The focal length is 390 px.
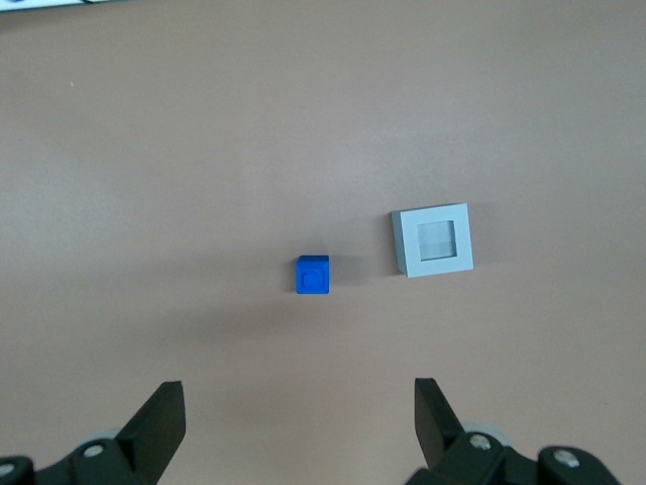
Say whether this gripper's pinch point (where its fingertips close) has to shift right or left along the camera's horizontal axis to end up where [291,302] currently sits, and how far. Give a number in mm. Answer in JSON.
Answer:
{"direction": "left", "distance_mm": 48}

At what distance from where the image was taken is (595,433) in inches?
24.66

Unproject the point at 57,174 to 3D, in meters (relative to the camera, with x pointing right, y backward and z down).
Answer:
(-0.421, -0.599, -0.107)

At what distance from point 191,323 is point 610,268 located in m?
0.67

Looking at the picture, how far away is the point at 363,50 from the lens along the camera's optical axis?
1.895 feet

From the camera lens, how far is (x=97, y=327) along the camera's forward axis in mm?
621

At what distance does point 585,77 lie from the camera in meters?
0.58

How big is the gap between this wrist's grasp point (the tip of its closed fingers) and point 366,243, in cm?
45.9

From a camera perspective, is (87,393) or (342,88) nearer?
(342,88)

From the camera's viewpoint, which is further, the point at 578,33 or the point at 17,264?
the point at 17,264

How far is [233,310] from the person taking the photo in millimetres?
618

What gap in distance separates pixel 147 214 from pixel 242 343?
0.824 ft

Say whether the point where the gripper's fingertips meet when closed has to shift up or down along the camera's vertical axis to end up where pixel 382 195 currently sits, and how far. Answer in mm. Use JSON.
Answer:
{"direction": "up", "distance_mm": 126}

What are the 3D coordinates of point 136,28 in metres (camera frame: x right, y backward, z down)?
(-0.287, -0.579, -0.322)

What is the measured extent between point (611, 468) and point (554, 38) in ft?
2.25

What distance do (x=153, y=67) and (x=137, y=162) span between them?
0.14 meters

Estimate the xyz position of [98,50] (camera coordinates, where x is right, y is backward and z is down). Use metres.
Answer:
(-0.347, -0.582, -0.292)

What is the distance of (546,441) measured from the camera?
0.63 meters

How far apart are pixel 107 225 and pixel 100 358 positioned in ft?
0.71

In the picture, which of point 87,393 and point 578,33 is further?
point 87,393

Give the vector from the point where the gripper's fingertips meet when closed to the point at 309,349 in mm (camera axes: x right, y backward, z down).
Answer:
(-19, -467, 116)

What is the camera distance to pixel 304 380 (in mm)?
627

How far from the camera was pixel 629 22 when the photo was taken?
569 millimetres

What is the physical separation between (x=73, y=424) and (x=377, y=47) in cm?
77.1

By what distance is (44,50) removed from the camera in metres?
0.58
